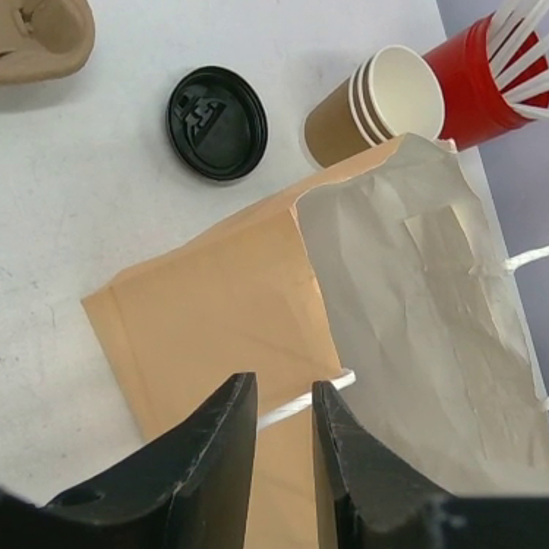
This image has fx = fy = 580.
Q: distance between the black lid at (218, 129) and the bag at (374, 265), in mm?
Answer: 222
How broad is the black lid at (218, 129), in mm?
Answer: 89
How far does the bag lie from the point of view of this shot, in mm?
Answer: 350
